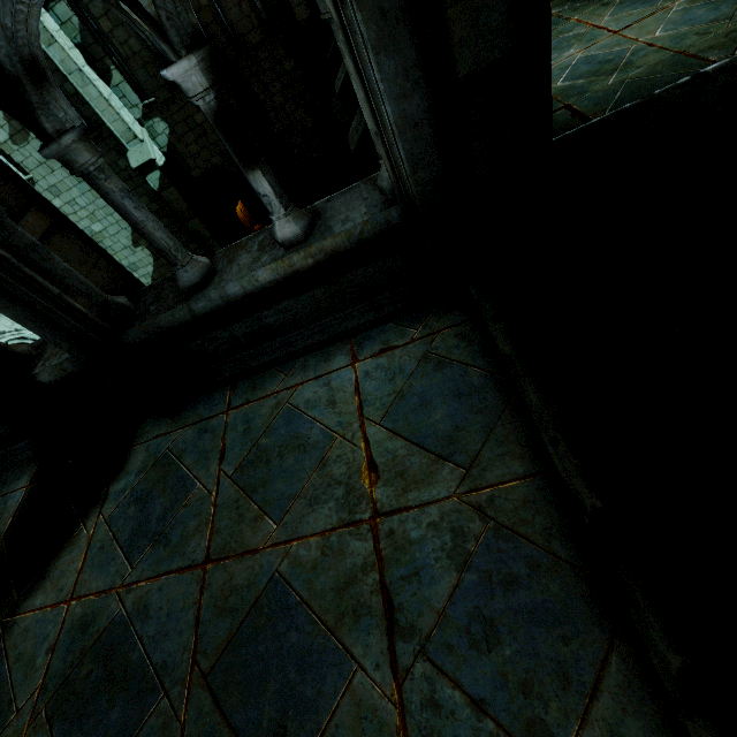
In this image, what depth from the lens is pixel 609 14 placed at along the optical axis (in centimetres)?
397

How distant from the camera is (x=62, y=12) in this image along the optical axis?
9.54 m

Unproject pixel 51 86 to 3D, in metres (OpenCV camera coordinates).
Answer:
(-1.84, -1.64, 2.14)

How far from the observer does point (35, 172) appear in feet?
40.0

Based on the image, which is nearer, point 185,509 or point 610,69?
point 185,509

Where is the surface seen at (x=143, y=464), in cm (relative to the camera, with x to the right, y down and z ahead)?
(-223, 95, 365)

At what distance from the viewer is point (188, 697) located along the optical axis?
7.42 ft

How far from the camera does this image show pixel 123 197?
103 inches

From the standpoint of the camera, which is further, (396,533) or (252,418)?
(252,418)

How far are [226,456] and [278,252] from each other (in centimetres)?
183

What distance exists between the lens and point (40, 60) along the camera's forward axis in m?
2.06

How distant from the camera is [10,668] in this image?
288cm

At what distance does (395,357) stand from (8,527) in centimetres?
448

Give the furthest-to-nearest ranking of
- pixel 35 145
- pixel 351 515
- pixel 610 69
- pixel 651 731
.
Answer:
pixel 35 145
pixel 610 69
pixel 351 515
pixel 651 731

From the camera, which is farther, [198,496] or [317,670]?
[198,496]

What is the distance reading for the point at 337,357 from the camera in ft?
11.3

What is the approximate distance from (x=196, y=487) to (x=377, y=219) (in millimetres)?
2692

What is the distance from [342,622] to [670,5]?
6.10m

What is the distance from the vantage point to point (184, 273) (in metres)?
3.07

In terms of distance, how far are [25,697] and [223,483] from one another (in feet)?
6.46

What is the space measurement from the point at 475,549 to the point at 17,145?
55.8ft

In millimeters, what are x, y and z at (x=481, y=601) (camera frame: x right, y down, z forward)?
(605, 1243, 1965)

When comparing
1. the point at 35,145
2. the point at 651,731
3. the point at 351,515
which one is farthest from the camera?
the point at 35,145
